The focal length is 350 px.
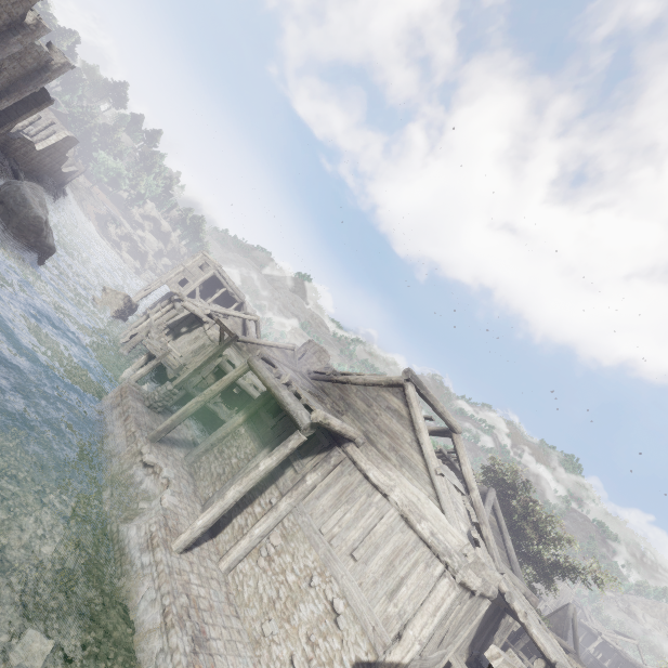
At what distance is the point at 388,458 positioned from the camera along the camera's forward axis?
439 inches

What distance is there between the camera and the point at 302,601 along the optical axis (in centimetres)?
947

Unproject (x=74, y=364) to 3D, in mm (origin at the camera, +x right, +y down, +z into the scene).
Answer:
(-12242, 1411, 16440)

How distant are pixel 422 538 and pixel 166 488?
8.68 meters

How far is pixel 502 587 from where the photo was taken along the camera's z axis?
38.5 feet

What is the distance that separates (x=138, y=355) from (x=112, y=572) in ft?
60.9

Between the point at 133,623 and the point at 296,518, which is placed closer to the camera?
the point at 133,623

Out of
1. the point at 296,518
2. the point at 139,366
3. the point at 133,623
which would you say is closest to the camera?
the point at 133,623

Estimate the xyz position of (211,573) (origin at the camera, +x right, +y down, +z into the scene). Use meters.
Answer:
(-3.54, 6.92, 10.13)

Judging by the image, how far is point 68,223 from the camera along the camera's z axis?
150 ft

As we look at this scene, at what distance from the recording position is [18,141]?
3296cm

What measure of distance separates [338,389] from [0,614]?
1011 cm

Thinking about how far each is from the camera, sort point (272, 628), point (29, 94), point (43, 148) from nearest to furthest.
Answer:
point (272, 628), point (29, 94), point (43, 148)

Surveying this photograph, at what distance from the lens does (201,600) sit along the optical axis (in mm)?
8939

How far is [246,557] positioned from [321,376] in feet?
22.0

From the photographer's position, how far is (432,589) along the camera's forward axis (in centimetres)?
840

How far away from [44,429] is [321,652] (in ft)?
34.0

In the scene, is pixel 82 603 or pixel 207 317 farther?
pixel 207 317

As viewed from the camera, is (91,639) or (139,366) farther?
(139,366)

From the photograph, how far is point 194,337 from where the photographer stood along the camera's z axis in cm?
2557

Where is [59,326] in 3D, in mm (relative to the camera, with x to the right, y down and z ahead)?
(-14482, -419, 18364)

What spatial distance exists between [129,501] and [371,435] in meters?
8.13

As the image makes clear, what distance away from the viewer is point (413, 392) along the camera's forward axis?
38.8 feet
